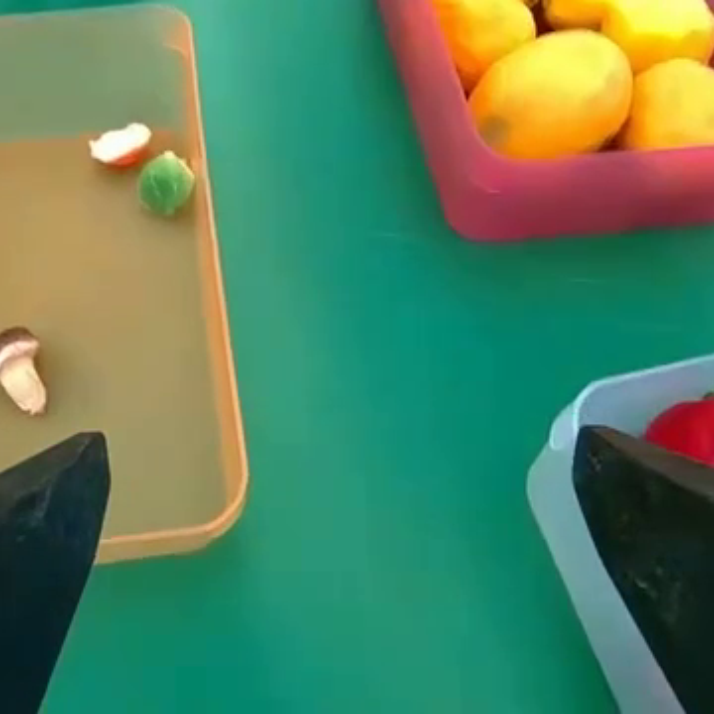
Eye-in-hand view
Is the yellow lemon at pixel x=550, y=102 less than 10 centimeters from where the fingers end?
Nope.
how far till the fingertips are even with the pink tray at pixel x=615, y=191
21.0 centimeters.
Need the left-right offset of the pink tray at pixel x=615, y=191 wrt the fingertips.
15.1 centimeters right.
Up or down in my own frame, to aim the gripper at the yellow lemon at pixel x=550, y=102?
Up.
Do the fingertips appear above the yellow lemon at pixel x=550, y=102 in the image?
Nope.
